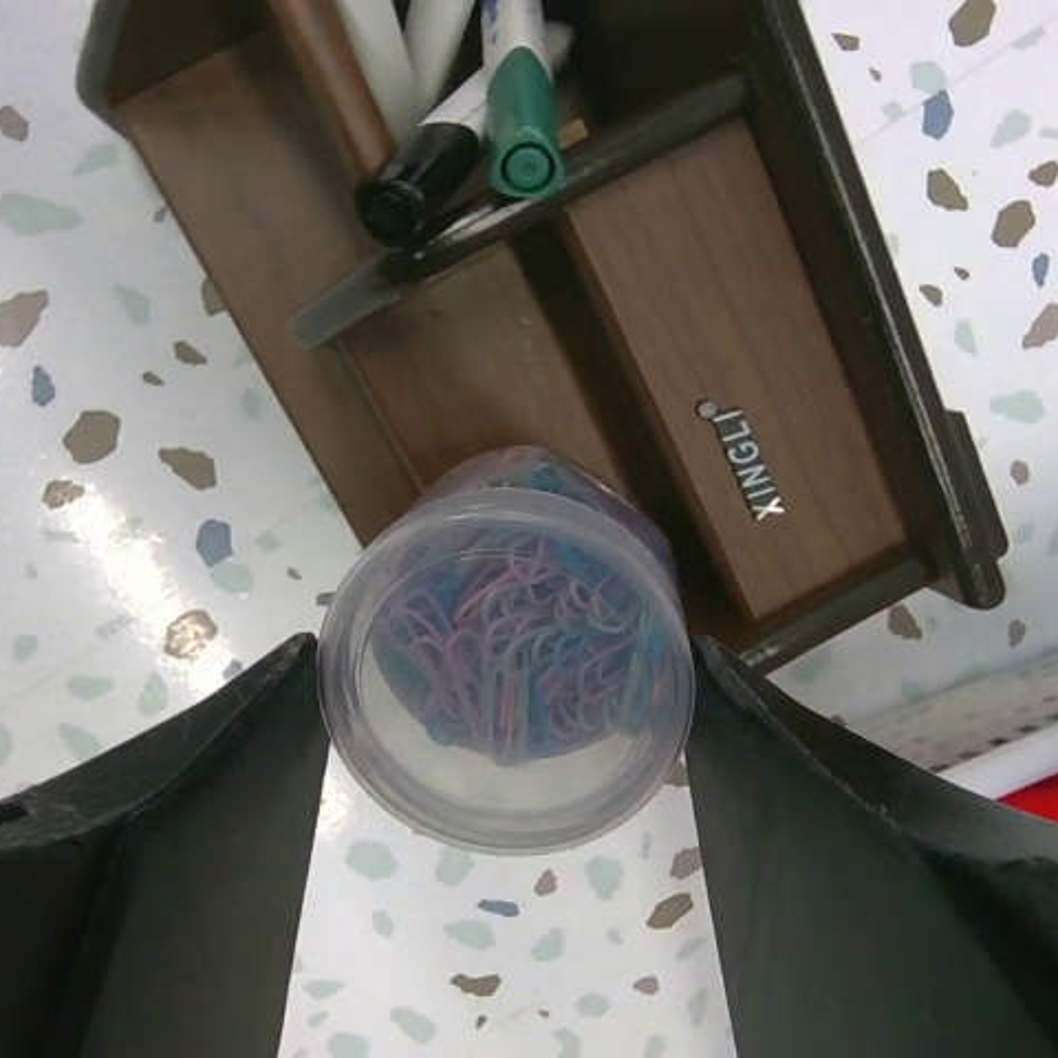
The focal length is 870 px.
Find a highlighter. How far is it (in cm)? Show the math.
Pixel: (523, 115)
Endpoints: (487, 100), (554, 96)
Apparent size = sqrt((554 - 487)**2 + (100 - 96)**2) = 67 px
Real size ~ 1.2 cm
Depth = focal length * real size / apparent size = 870 * 1.2 / 67 = 15.6 cm
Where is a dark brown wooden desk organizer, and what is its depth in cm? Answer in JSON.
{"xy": [724, 276], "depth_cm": 16.7}
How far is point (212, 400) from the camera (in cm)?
27.7
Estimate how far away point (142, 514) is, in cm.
28.0
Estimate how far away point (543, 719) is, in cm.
14.6
